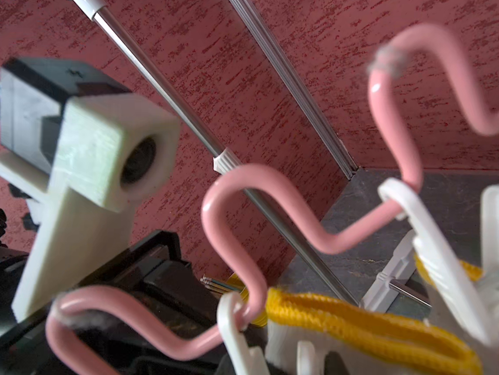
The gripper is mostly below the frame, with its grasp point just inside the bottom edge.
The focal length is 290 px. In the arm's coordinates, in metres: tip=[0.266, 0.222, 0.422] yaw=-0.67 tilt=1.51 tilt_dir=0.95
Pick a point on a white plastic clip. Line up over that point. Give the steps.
White plastic clip: at (248, 370)
Where the gripper would land: (285, 372)
Offset right in the image ~ 0.000 m
Offset up in the image ~ -0.009 m
Image right, in the arm's axes = (cos(yaw), sin(yaw)) = (cos(-0.67), sin(-0.67)) = (0.784, -0.621)
Image up, in the arm's axes = (-sin(yaw), cos(yaw)) = (0.621, 0.784)
Move = offset right * image right + offset up * image up = 0.000 * (0.784, -0.621) + (-0.009) * (0.621, 0.784) = (-0.006, -0.007) m
New position = tip + move = (0.266, 0.222) + (-0.006, -0.007) = (0.260, 0.215) m
Length of the move = sqrt((-0.006)**2 + (-0.007)**2) = 0.009 m
Lined up before the move (within 0.02 m)? 0.009 < 0.02, so yes
